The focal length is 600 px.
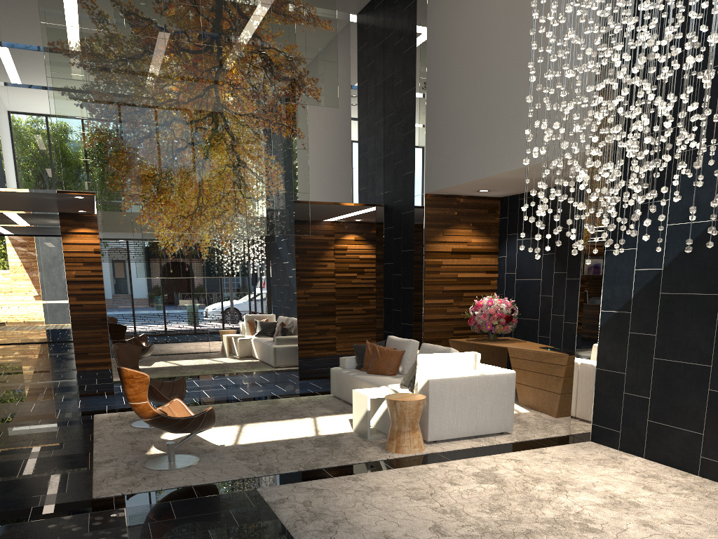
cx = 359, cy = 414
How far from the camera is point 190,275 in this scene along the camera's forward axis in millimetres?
8030

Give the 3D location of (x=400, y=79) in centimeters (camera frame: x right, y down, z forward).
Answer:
(61, -497, 898)

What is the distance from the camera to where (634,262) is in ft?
17.7

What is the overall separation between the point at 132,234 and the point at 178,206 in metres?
1.11

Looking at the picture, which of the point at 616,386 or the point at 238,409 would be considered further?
the point at 238,409

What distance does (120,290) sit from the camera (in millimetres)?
8575

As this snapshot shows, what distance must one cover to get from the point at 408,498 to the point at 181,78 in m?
6.22

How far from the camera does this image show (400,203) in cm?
934

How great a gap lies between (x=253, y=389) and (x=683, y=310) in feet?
19.6

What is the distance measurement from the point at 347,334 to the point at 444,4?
6626 millimetres

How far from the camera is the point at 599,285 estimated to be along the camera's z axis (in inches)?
228

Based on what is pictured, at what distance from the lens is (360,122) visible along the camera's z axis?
9.44 metres

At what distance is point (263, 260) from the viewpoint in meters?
9.27

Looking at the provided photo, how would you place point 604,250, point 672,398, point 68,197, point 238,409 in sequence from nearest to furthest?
point 672,398
point 604,250
point 238,409
point 68,197

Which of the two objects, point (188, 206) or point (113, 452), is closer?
point (113, 452)

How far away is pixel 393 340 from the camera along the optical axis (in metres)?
7.97

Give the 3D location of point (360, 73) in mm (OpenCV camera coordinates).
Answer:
(27, -5241, 9287)

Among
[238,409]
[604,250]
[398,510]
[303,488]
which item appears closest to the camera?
[398,510]

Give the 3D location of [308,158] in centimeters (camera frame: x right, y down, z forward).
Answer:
(-70, -352, 833)

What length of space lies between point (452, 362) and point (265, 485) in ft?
7.91

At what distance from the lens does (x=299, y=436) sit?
6.34 meters

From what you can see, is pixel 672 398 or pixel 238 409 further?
pixel 238 409

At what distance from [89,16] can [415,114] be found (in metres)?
4.28
